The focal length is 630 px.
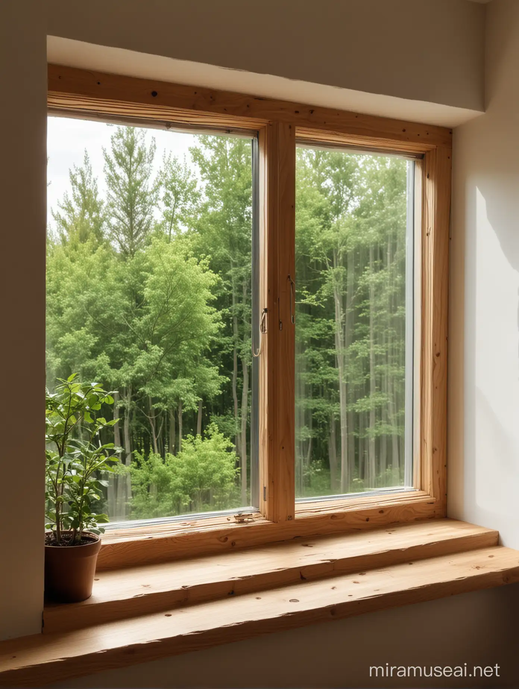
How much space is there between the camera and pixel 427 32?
2.34 m

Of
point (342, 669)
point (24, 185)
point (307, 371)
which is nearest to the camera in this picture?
point (24, 185)

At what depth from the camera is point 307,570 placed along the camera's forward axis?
2.08 metres

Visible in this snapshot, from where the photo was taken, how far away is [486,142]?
2480mm

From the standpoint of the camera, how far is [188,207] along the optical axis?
2.22 meters

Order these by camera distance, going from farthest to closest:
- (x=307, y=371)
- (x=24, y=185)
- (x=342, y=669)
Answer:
1. (x=307, y=371)
2. (x=342, y=669)
3. (x=24, y=185)

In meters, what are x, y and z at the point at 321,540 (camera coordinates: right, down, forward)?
(0.23, 0.73, 2.36)

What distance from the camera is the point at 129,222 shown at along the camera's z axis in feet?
7.02

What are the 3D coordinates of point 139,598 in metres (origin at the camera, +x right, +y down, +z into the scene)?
(-0.35, 0.73, 1.82)

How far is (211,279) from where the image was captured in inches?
88.7

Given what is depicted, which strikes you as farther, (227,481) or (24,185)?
(227,481)

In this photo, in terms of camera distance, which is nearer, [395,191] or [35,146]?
[35,146]

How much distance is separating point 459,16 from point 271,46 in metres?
0.85

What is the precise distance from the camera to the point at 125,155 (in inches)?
83.9

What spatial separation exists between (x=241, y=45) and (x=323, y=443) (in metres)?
1.46

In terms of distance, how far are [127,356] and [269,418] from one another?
56cm

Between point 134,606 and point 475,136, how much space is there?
2131 millimetres

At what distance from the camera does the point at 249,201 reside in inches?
91.7

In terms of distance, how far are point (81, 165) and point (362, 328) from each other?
1.24 meters

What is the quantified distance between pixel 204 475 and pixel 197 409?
0.24 m

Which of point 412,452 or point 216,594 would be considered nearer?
point 216,594

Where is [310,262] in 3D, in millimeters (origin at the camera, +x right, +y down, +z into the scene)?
(197, -319, 2449)

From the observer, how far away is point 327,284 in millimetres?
2490
